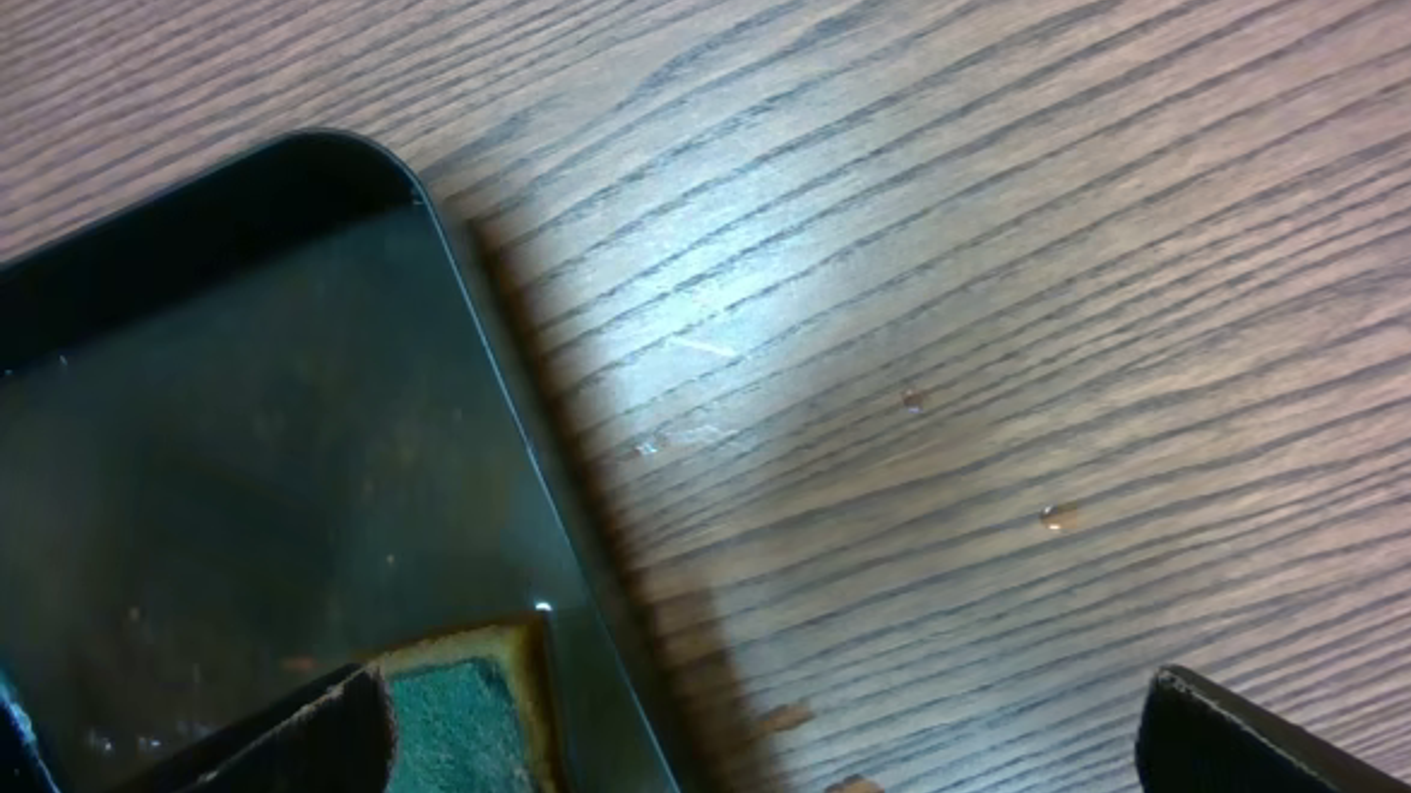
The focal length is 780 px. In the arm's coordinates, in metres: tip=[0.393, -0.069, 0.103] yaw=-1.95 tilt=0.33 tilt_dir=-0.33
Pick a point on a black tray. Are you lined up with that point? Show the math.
Black tray: pixel (292, 493)
Where the gripper would land: (771, 512)
Offset right in the image ≈ -0.127 m
Offset up in the image ≈ 0.004 m
Image right, in the arm's axes = (cos(yaw), sin(yaw)) = (cos(-1.95), sin(-1.95)) = (-0.370, -0.929)
Image up, in the arm's axes = (-sin(yaw), cos(yaw)) = (0.929, -0.370)
Move = offset right * image right + offset up * image up = -0.127 * (-0.370, -0.929) + 0.004 * (0.929, -0.370) = (0.051, 0.117) m
Goal = tip + move = (0.393, -0.069) + (0.051, 0.117) = (0.444, 0.048) m
Length of the move = sqrt(0.051^2 + 0.117^2) = 0.128 m
Lined up (within 0.02 m)? 0.128 >= 0.02, so no
